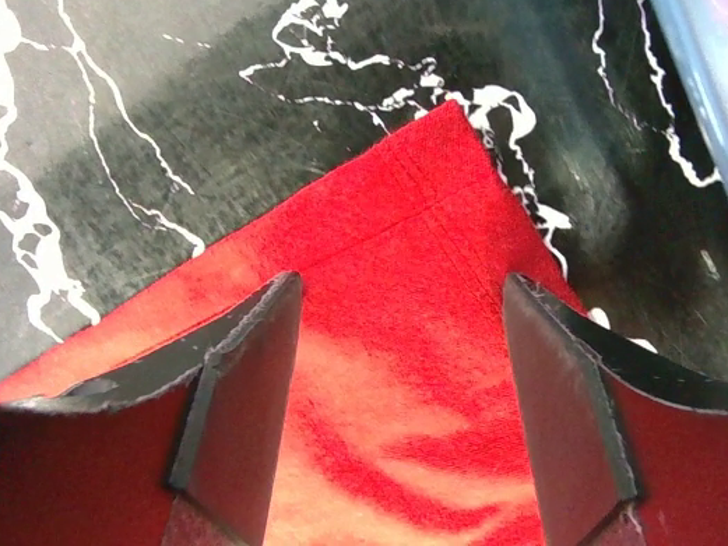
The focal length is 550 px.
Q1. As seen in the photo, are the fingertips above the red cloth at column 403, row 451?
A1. Yes.

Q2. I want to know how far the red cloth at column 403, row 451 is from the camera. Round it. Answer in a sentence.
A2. From where the picture was taken, the red cloth at column 403, row 451 is about 17 centimeters away.

